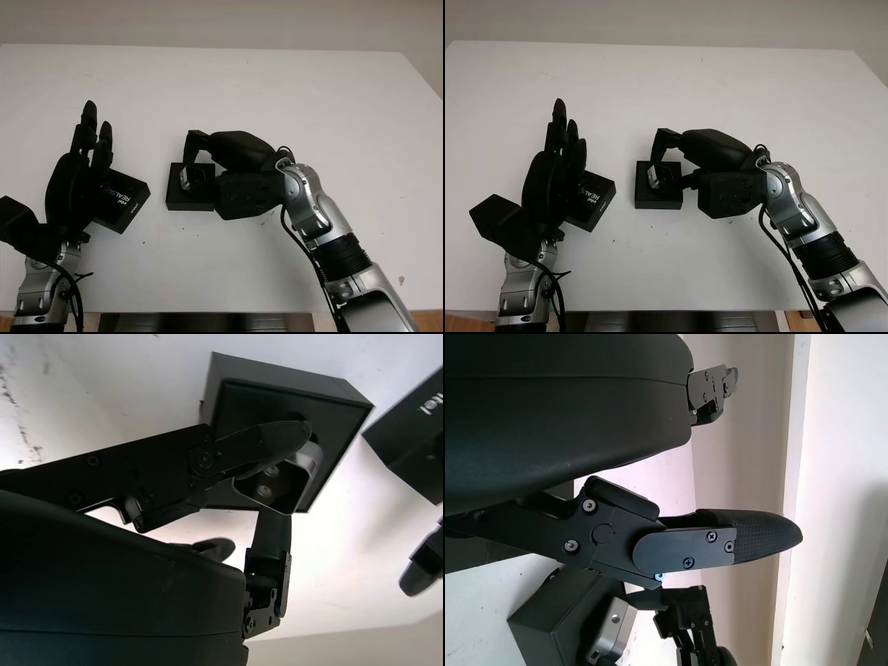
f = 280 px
The distance from the camera to the box at (290, 391) comes out to 12.9 centimeters.
The distance from the camera to point (332, 608) comes out to 52.7 centimeters.
The distance from the camera to point (47, 417) comes out to 16.3 centimeters.
The distance from the camera to point (400, 633) comes out to 97.3 centimeters.
The distance from the camera to point (314, 480) comes out to 17.8 centimeters.
The distance from the camera to point (137, 388) comes out to 15.7 centimeters.
